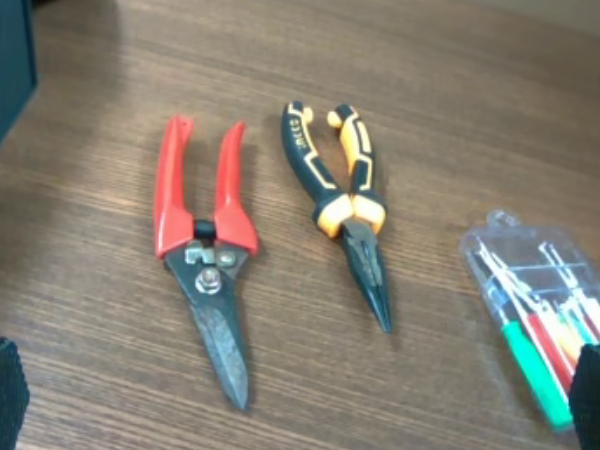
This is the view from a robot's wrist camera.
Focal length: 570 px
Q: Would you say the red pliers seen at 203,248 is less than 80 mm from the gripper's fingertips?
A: nope
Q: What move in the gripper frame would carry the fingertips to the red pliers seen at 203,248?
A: left: 48 mm / down: 82 mm / forward: 162 mm
